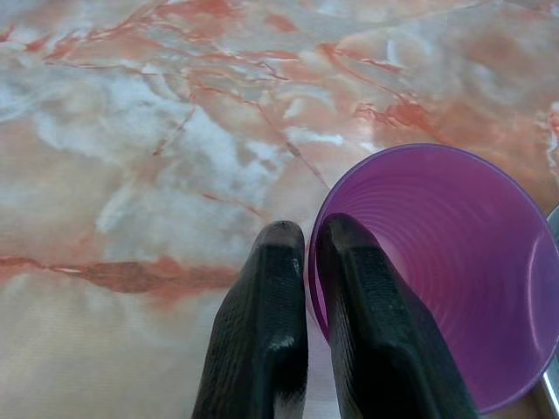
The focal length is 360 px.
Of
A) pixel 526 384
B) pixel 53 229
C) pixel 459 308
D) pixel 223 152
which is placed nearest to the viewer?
pixel 526 384

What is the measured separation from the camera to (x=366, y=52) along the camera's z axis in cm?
28.5

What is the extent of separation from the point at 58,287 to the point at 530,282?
0.193m

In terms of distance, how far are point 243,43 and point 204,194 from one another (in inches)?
5.55

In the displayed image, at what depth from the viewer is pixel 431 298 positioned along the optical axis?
0.150 metres

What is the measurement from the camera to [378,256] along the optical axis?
7.3cm

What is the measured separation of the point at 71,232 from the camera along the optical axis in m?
0.183

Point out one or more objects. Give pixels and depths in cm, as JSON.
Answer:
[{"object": "cup", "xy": [437, 271], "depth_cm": 14.7}]

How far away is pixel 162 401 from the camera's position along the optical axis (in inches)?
5.90

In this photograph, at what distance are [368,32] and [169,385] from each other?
0.295m

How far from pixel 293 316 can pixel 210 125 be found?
188 millimetres

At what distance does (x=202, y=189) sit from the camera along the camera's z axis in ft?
0.669

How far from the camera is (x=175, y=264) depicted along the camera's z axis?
180 millimetres

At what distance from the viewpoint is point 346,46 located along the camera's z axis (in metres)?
0.286

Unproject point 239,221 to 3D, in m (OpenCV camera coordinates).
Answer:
(-0.024, 0.007, 0.197)

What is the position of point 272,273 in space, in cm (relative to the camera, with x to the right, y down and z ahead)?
(-0.2, 1.3, 6.9)

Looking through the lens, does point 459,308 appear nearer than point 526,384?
No

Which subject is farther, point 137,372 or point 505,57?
point 505,57
